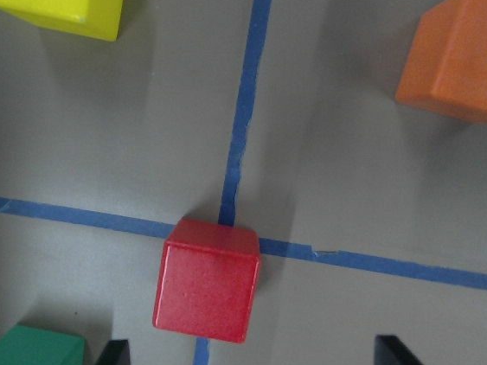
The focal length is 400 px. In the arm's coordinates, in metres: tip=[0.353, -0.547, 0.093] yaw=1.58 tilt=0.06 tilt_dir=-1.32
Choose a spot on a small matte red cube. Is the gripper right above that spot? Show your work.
Small matte red cube: at (208, 279)
Spot straight below the gripper: (248, 304)
Gap right in the image ≈ -0.021 m
Gap up in the image ≈ 0.013 m
Image right, in the arm's axes = (cos(yaw), sin(yaw)) = (cos(1.58), sin(1.58)) = (-0.009, 1.000)
Image up, in the arm's axes = (-sin(yaw), cos(yaw)) = (-1.000, -0.009)
Move = gap right × image right + gap up × image up = -0.021 × (-0.009, 1.000) + 0.013 × (-1.000, -0.009) = (-0.013, -0.021) m
Target = tip + move = (0.353, -0.547) + (-0.013, -0.021) = (0.340, -0.568) m
Distance to move = √((-0.013)² + (-0.021)²) = 0.025 m
Lined up (within 0.02 m)? 0.025 ≥ 0.02, so no
